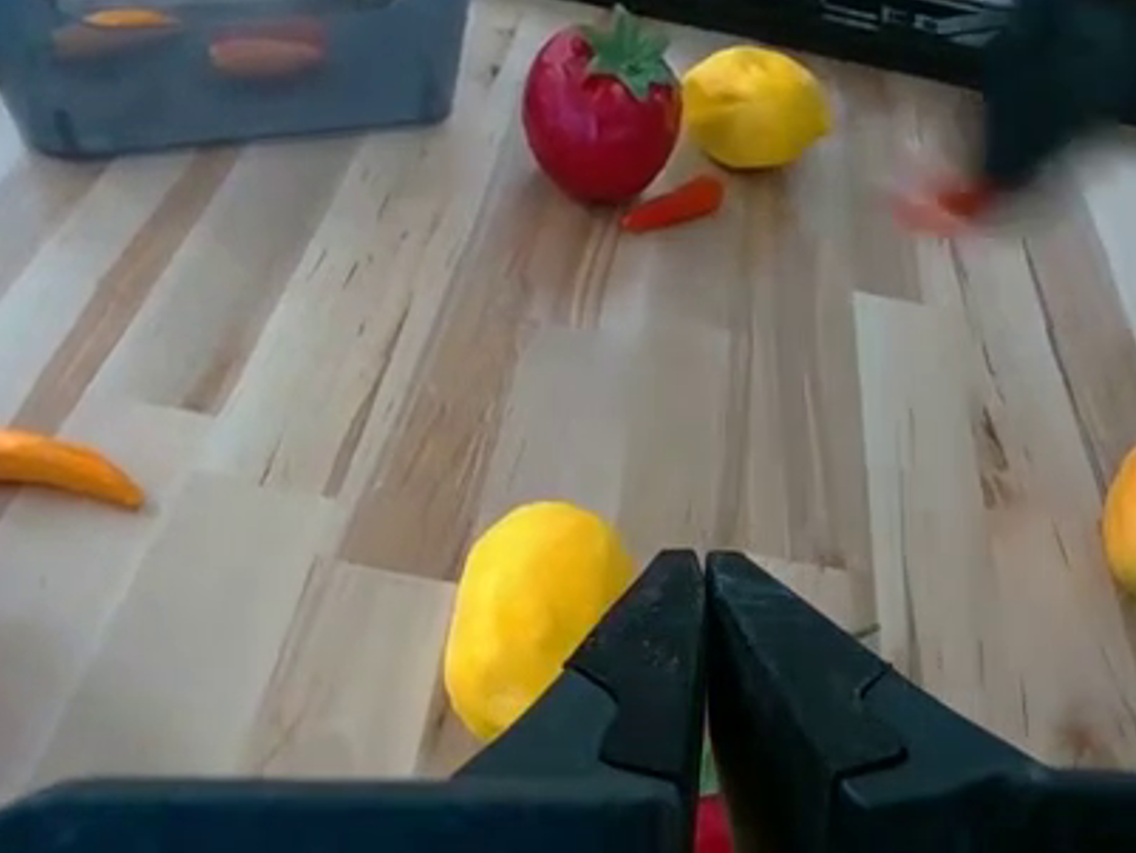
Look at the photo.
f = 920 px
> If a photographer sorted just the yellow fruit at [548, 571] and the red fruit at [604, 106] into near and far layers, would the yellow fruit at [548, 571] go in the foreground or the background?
the foreground
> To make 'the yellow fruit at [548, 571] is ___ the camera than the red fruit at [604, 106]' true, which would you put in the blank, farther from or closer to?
closer to
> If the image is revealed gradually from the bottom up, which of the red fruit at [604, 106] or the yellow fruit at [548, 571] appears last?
the red fruit
